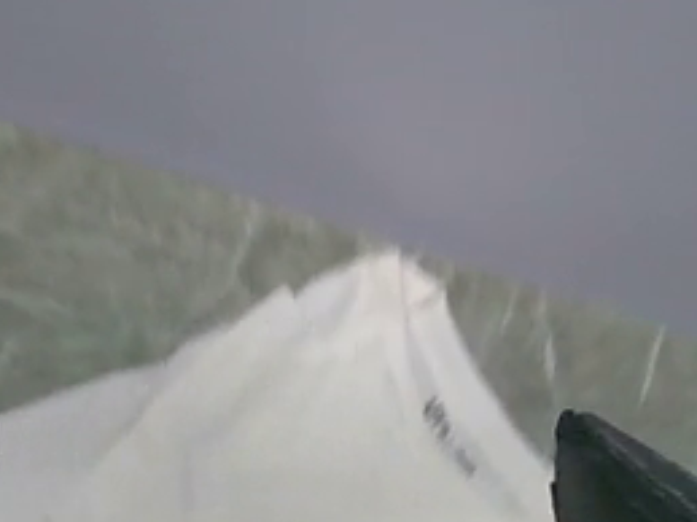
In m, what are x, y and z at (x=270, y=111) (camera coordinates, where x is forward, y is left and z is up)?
(0.563, 0.042, 0.079)

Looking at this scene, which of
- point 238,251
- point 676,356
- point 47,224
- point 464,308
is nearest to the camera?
point 47,224

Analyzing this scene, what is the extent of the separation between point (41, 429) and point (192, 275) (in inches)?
4.85

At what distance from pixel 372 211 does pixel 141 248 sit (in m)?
0.139

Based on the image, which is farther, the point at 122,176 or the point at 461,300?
the point at 461,300

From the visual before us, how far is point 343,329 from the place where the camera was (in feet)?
1.968

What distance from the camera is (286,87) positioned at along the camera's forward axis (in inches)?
21.50

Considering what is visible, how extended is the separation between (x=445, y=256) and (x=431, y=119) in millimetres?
124

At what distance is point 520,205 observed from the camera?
2.010 ft

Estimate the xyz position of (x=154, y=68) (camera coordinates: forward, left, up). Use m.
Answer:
(0.542, 0.100, 0.098)

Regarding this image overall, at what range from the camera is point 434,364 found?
24.17 inches

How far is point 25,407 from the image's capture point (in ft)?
1.659

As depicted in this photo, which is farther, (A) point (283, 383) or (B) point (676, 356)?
(B) point (676, 356)

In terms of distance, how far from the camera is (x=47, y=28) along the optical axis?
52.3 centimetres

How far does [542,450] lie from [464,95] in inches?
8.48

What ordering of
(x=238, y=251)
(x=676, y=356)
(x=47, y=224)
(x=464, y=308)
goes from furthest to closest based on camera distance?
(x=676, y=356) > (x=464, y=308) > (x=238, y=251) > (x=47, y=224)

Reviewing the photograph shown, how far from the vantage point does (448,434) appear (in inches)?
23.42

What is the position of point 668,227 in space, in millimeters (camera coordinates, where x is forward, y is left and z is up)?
(616, -185, 19)

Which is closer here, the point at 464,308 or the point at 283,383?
the point at 283,383

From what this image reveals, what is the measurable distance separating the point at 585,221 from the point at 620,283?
0.071m

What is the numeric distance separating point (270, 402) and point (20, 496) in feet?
0.457

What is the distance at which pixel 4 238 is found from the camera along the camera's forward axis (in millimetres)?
545

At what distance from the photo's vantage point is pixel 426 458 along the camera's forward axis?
1.909ft
